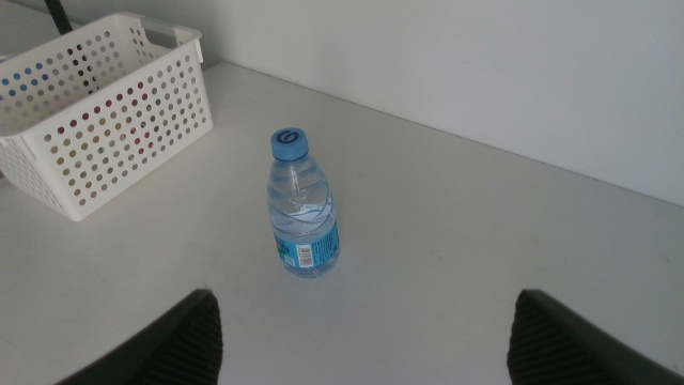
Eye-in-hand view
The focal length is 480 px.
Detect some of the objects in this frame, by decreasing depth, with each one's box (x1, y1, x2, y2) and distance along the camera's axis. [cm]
white plastic basket: [0, 14, 213, 220], 53.6 cm
clear plastic water bottle: [268, 127, 340, 278], 43.3 cm

